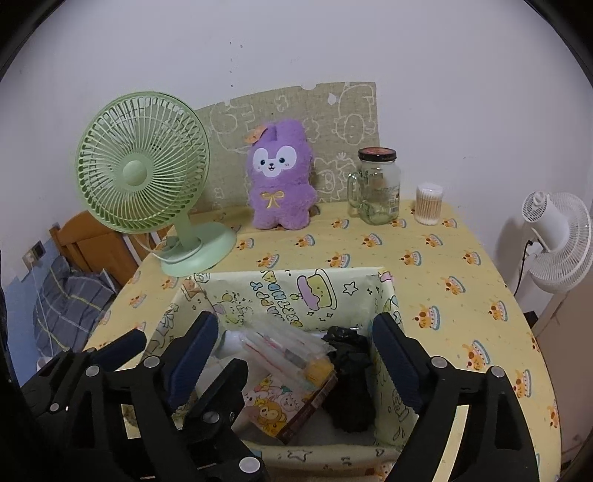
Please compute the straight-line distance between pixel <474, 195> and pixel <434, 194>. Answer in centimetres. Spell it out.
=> twenty-four centimetres
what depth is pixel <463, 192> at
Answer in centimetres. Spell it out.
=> forty-six centimetres
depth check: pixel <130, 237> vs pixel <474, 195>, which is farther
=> pixel <130, 237>
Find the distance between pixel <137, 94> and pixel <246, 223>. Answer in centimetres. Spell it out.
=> thirty-six centimetres
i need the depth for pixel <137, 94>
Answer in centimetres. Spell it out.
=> nineteen centimetres
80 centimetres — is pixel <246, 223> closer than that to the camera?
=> yep
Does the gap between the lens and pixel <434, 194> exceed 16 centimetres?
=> yep
